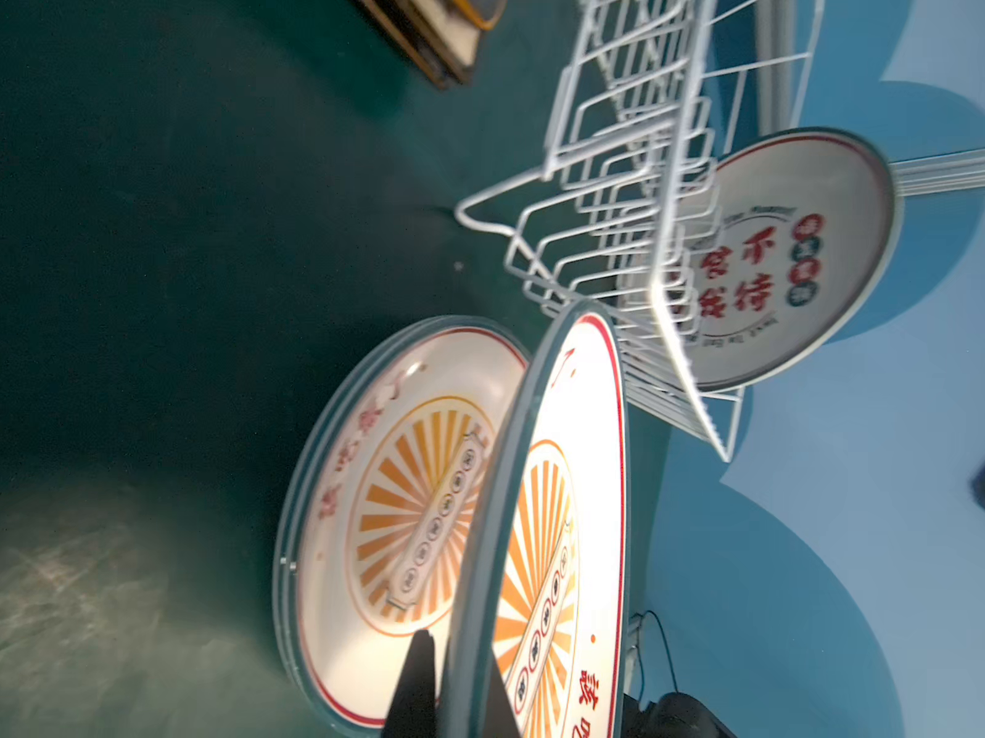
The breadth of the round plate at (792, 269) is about 0.113 m.
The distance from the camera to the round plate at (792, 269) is 0.291 m.
